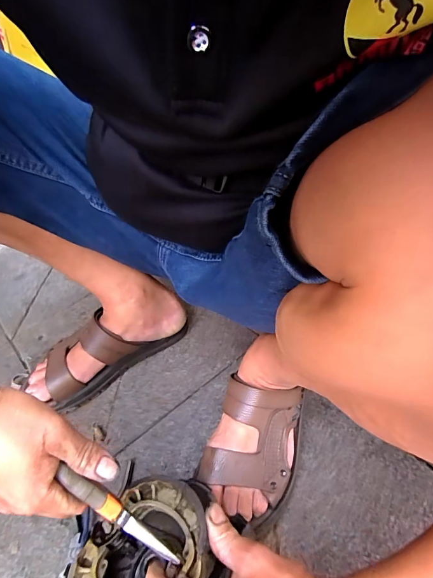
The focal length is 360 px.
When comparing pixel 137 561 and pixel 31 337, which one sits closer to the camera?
pixel 137 561

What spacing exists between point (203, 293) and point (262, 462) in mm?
193

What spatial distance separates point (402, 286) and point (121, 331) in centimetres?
42.7

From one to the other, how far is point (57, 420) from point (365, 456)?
356 millimetres

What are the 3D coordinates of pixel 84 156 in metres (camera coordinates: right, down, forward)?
(-0.132, -0.131, 0.358)

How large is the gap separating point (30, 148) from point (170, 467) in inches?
14.98

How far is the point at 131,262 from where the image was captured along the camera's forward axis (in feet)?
1.44

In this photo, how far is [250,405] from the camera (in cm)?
39.8

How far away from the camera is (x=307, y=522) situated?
0.38 m

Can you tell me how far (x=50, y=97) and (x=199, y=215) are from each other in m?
0.22

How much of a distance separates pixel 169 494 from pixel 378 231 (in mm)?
338

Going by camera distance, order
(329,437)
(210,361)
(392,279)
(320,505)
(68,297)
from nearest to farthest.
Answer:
(392,279) → (320,505) → (329,437) → (210,361) → (68,297)

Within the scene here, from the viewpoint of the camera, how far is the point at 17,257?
2.529 ft

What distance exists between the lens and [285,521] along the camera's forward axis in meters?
0.38

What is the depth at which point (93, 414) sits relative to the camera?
0.48 meters

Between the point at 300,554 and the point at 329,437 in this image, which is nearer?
the point at 300,554

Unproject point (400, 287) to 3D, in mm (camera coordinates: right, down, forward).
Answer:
(53, 0, 102)

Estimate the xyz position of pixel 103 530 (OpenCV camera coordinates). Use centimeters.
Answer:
(-10.7, 22.8, 33.1)

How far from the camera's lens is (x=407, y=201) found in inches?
3.82

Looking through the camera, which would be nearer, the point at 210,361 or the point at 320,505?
the point at 320,505

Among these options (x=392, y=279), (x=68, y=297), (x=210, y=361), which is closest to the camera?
(x=392, y=279)

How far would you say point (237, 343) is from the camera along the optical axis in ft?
1.83

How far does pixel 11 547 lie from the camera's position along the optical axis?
0.37 metres
